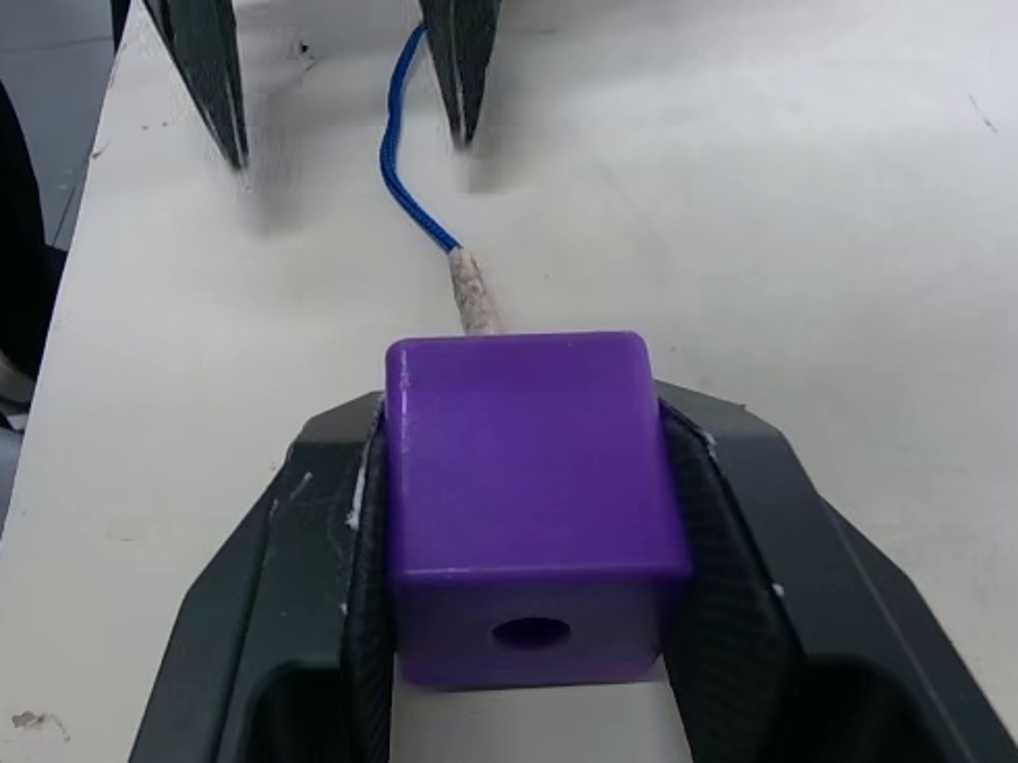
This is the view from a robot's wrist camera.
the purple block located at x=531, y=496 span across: 2.6 cm
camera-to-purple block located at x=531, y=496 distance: 7.6 cm
